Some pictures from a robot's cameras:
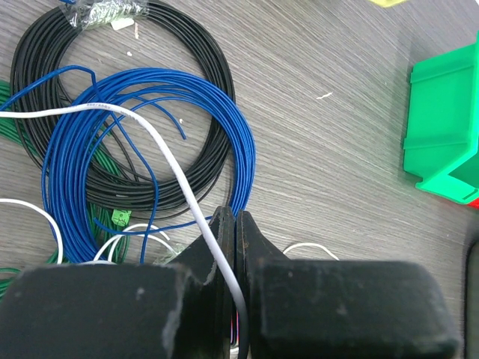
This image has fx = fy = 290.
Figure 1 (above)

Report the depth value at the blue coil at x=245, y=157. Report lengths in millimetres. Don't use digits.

two hundred twenty-eight millimetres

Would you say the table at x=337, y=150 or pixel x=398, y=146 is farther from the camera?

pixel x=398, y=146

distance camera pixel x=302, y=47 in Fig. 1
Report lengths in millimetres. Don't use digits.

two hundred eighty-two millimetres

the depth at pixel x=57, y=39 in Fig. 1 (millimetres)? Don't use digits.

one hundred sixty-six millimetres

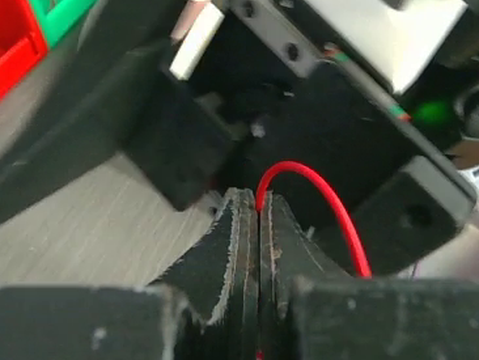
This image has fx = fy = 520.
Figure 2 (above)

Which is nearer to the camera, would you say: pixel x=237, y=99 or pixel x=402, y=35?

pixel x=402, y=35

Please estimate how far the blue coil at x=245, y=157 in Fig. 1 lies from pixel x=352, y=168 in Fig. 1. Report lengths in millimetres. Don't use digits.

one hundred forty-seven millimetres

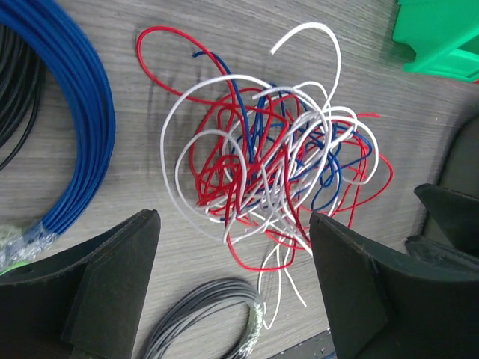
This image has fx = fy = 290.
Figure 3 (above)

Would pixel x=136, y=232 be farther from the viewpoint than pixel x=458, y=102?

no

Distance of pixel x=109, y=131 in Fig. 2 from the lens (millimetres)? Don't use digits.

one hundred eighty-six millimetres

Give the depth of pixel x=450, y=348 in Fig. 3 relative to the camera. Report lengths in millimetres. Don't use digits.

fifty-five millimetres

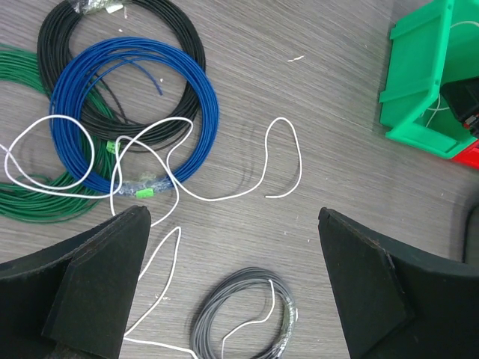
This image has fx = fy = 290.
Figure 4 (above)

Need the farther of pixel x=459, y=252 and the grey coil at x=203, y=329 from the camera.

pixel x=459, y=252

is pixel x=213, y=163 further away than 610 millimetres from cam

no

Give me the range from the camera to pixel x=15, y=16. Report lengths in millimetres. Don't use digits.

two hundred thirty-seven millimetres

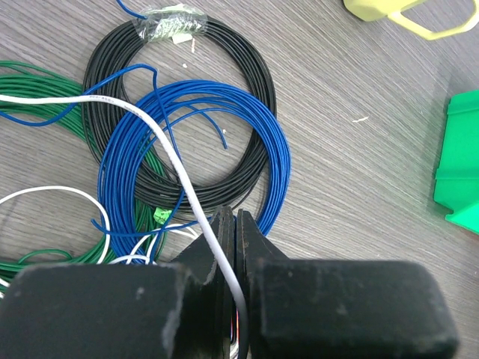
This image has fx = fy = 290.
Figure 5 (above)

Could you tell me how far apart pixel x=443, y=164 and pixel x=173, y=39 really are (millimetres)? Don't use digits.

three hundred fifty-two millimetres

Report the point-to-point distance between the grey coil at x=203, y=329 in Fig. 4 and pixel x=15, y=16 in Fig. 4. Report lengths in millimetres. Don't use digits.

three hundred twenty-two millimetres

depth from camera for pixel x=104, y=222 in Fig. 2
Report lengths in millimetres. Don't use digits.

four hundred eighty-eight millimetres

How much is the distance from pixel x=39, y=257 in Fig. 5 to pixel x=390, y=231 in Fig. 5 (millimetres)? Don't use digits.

three hundred twenty-five millimetres

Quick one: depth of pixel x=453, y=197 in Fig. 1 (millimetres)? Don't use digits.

three hundred seventy-seven millimetres

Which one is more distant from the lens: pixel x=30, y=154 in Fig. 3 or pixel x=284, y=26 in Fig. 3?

pixel x=284, y=26 in Fig. 3

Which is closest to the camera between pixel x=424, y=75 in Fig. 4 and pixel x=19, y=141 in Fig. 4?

pixel x=19, y=141 in Fig. 4

